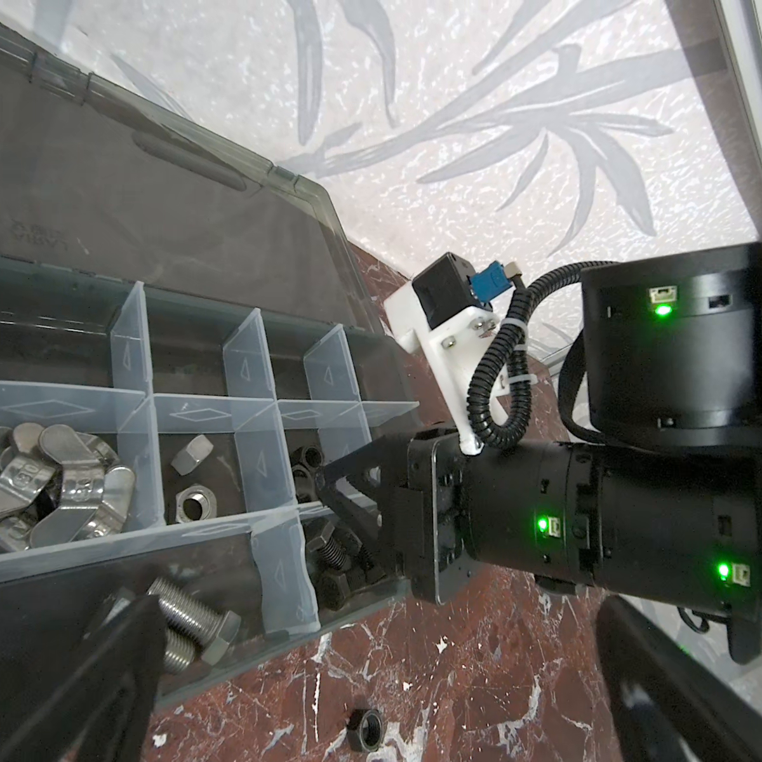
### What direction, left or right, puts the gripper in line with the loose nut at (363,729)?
left

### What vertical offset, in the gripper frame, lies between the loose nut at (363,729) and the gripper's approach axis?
0.230 meters down

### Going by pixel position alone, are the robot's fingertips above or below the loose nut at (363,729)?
above

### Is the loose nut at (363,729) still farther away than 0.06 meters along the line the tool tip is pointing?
yes

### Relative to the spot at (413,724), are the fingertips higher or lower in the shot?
higher

